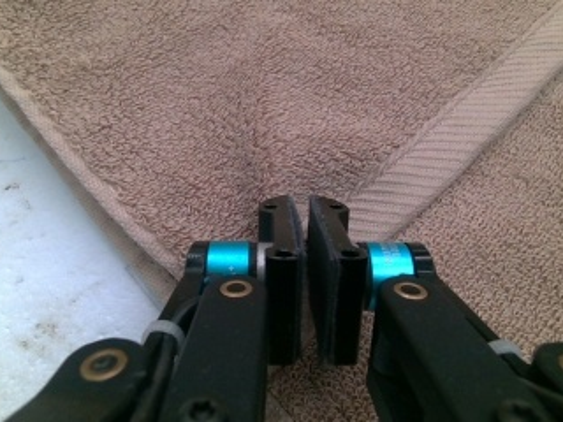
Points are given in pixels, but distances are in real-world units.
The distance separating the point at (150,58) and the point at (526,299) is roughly 15 cm.
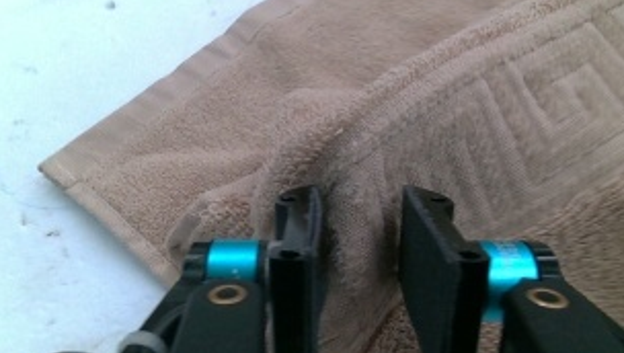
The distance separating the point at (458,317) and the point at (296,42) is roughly 19 cm.
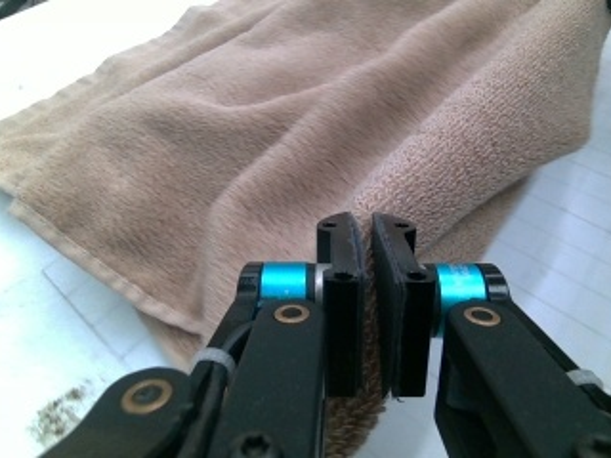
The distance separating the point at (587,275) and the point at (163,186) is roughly 21 cm.
